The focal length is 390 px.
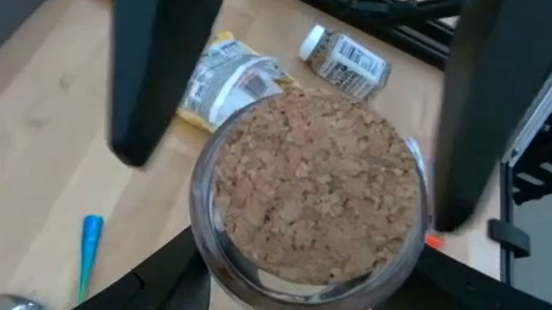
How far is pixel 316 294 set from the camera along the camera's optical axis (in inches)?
2.36

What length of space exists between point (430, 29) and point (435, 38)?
14 mm

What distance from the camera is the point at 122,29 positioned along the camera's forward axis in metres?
0.074

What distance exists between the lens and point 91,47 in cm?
40.0

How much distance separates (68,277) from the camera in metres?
0.304

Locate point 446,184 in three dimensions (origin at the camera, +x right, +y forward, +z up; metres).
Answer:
(0.028, 0.067, -0.005)

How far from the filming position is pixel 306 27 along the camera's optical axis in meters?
0.525

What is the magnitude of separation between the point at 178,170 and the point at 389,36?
35.5 centimetres

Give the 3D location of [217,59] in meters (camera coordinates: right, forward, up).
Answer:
(-0.062, 0.406, 0.098)

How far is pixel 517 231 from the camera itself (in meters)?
0.481

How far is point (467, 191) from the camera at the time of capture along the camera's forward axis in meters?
0.064

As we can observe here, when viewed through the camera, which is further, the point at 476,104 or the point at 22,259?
the point at 22,259

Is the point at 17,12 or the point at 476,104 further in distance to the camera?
the point at 17,12

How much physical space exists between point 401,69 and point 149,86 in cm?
52.8

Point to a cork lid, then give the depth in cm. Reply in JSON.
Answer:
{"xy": [310, 190], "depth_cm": 5.7}

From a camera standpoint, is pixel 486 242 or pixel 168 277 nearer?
pixel 168 277

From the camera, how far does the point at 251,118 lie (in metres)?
0.062

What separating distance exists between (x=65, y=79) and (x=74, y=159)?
88mm
